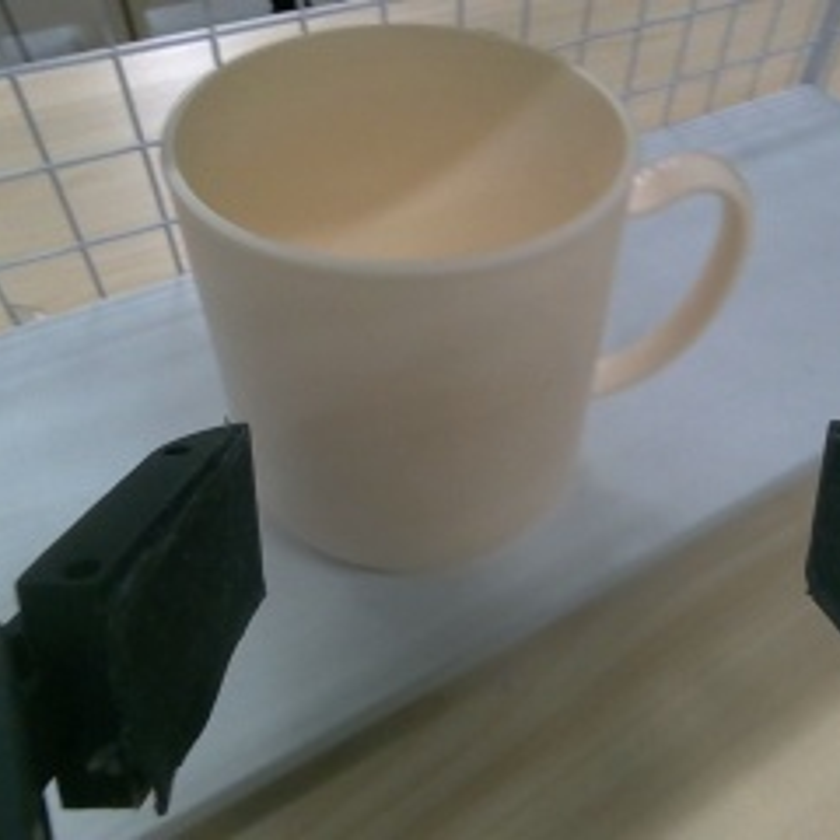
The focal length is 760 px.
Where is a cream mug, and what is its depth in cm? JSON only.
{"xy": [404, 183], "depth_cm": 17.4}
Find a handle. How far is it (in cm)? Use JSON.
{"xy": [687, 176], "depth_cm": 14.4}
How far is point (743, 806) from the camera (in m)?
0.163
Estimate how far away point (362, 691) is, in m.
0.160
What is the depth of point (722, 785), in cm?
16.6
